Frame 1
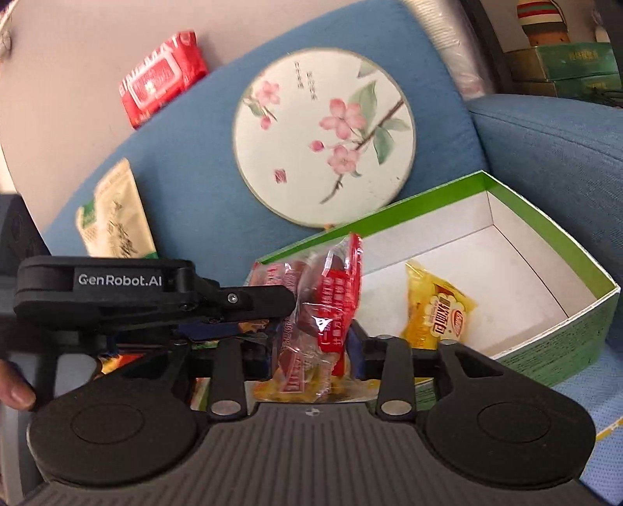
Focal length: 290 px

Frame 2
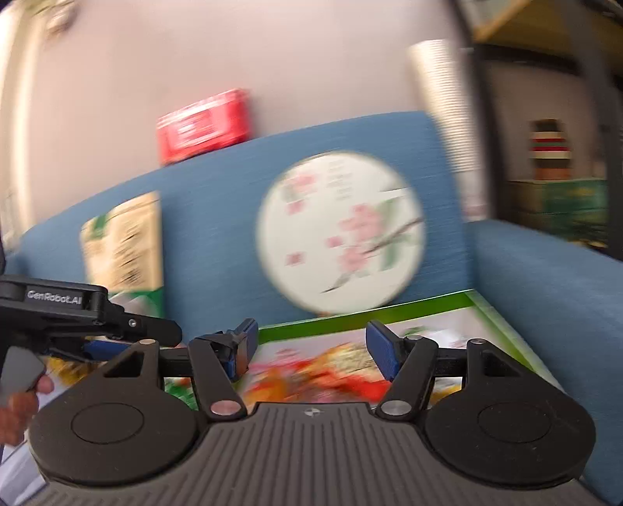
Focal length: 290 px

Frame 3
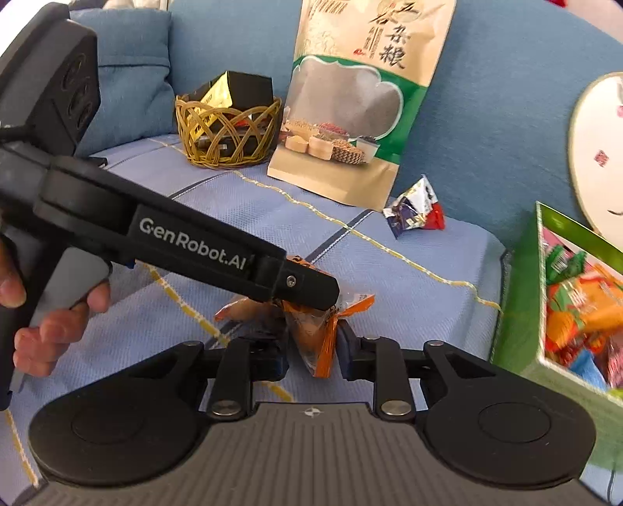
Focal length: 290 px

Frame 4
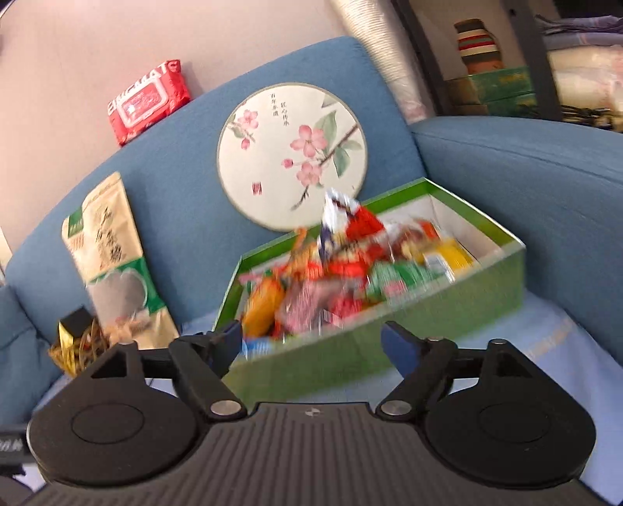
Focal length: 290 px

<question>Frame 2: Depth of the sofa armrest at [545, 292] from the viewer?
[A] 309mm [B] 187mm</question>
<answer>[B] 187mm</answer>
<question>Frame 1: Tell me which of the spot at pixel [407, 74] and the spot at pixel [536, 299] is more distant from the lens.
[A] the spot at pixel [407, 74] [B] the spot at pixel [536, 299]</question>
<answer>[A] the spot at pixel [407, 74]</answer>
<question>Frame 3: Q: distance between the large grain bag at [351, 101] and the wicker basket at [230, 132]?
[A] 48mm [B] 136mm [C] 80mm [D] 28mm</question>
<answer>[B] 136mm</answer>
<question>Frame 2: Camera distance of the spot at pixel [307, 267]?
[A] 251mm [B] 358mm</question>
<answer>[B] 358mm</answer>
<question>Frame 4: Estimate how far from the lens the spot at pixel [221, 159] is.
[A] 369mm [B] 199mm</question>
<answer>[A] 369mm</answer>
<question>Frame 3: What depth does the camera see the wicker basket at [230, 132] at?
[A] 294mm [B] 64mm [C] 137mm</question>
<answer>[A] 294mm</answer>
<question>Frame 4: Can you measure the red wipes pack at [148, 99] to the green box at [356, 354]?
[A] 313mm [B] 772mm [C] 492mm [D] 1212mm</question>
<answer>[C] 492mm</answer>
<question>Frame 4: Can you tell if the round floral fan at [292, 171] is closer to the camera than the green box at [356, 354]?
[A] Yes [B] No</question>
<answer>[B] No</answer>
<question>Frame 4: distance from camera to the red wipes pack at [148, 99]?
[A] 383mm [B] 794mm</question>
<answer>[A] 383mm</answer>
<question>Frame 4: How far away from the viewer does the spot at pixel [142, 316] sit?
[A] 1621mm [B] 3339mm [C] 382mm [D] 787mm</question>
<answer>[C] 382mm</answer>
